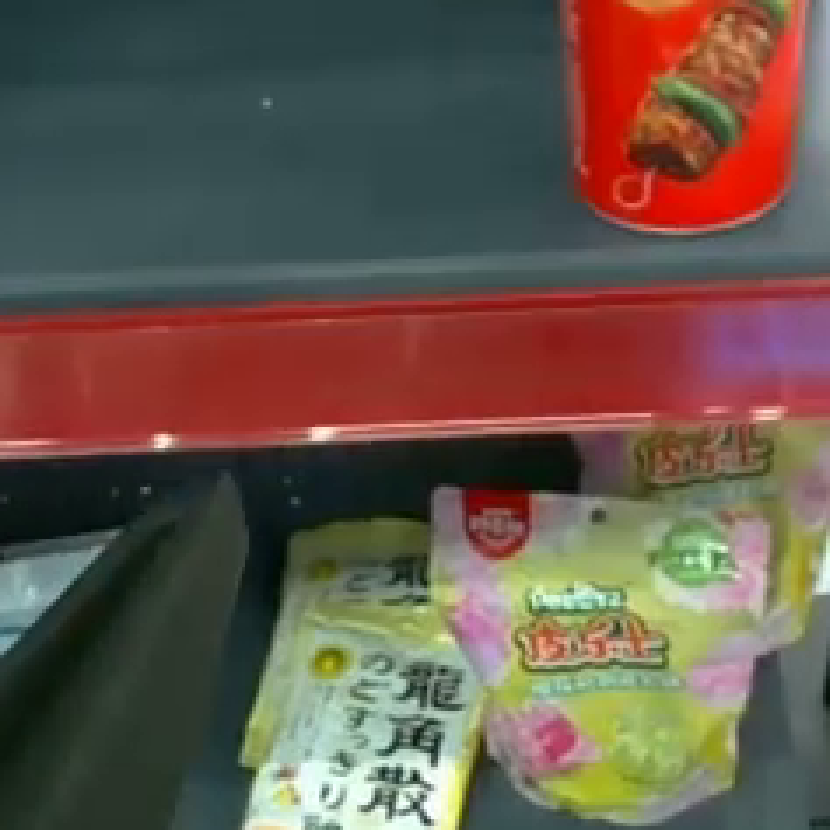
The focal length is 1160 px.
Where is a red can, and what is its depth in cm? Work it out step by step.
Pixel: (681, 64)
Opposite edges: (572, 78), (800, 78)
Apparent size = 800 - 572 = 228 px
True size ≈ 6.0 cm
Depth = focal length × true size / apparent size = 1160 × 6.0 / 228 = 30.5 cm
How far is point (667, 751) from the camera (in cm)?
62.5
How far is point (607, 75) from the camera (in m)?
0.30
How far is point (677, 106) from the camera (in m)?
0.30
